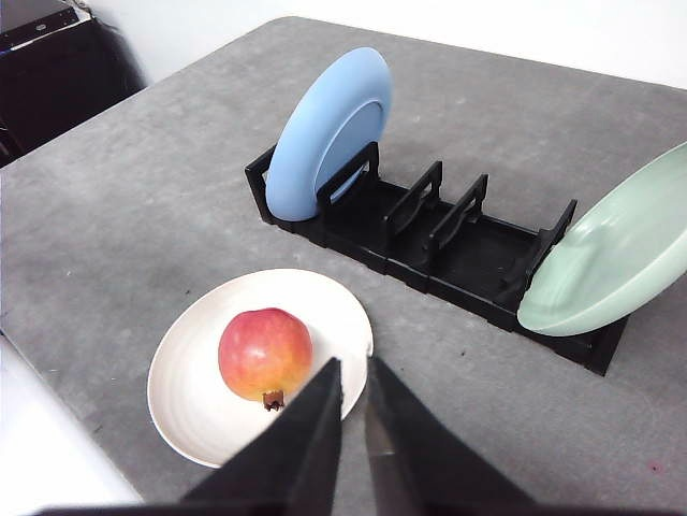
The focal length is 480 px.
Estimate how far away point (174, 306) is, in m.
0.517
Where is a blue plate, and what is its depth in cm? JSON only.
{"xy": [341, 113], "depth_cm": 44.4}
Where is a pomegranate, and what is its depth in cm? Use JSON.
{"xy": [265, 346], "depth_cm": 37.9}
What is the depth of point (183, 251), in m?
0.576
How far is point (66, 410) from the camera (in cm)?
44.9
